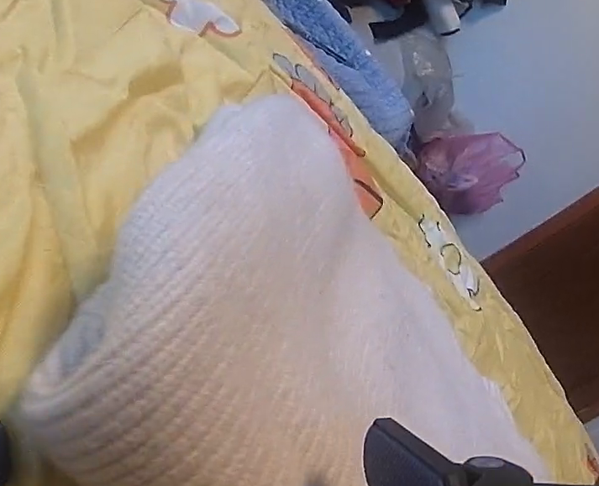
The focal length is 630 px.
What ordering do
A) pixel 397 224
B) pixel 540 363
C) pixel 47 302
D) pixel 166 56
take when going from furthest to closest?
pixel 540 363, pixel 397 224, pixel 166 56, pixel 47 302

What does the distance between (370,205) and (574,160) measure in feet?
6.875

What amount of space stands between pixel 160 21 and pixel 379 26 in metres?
1.497

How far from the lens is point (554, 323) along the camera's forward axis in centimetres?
245.0

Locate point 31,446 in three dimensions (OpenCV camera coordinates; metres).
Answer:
(-0.065, 0.050, 0.139)

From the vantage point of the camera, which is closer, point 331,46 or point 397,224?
point 397,224

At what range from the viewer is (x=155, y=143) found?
0.259 meters

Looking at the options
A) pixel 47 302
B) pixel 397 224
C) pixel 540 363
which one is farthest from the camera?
pixel 540 363

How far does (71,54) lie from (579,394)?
278.1 cm

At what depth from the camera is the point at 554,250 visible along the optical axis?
2.328m

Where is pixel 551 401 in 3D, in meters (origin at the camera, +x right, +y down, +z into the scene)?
(0.285, 0.169, 0.646)

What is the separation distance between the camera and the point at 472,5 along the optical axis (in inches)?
82.16

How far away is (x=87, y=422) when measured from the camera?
0.123m

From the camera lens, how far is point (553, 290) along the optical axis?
94.26 inches

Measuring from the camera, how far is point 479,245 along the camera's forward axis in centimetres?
242.1

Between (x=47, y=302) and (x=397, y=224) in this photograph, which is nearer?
(x=47, y=302)

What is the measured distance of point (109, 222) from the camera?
209mm

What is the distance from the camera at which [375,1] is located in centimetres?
167.8

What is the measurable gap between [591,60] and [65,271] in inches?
91.17

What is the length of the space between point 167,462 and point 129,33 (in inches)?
8.22

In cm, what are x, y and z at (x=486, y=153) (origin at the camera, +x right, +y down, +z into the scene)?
(61.2, -29.2, 198.2)

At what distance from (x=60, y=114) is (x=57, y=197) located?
0.039 metres

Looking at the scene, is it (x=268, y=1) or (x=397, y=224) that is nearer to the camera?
(x=397, y=224)
